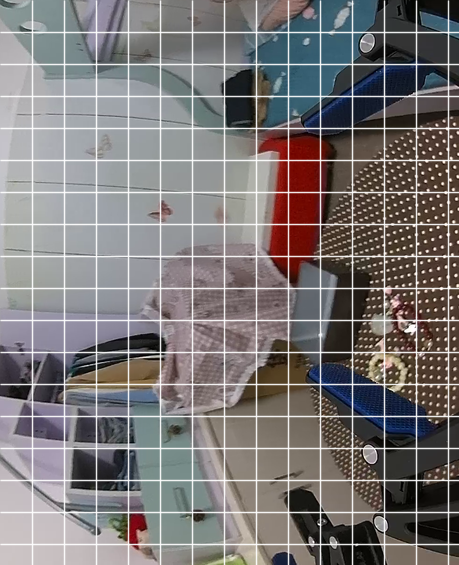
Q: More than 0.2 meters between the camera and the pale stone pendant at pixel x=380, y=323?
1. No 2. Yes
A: 2. Yes
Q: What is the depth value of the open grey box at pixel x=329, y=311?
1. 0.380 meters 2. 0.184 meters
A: 1. 0.380 meters
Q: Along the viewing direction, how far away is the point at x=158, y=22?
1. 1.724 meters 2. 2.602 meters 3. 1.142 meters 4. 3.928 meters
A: 3. 1.142 meters
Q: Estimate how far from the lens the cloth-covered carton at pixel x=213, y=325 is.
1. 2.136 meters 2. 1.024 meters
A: 2. 1.024 meters
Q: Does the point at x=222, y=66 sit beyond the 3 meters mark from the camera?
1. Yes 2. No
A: 2. No
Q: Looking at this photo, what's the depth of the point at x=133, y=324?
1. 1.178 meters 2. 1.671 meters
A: 2. 1.671 meters
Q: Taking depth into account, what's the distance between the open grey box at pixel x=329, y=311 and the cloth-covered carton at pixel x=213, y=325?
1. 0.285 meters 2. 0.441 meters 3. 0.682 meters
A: 3. 0.682 meters
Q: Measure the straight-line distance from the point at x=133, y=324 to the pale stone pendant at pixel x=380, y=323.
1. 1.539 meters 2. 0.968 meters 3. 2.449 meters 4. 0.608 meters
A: 1. 1.539 meters
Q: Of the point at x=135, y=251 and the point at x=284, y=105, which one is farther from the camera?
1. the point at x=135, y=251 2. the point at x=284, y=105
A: 1. the point at x=135, y=251
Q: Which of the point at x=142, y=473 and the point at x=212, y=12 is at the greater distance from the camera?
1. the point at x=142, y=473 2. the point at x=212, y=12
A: 2. the point at x=212, y=12
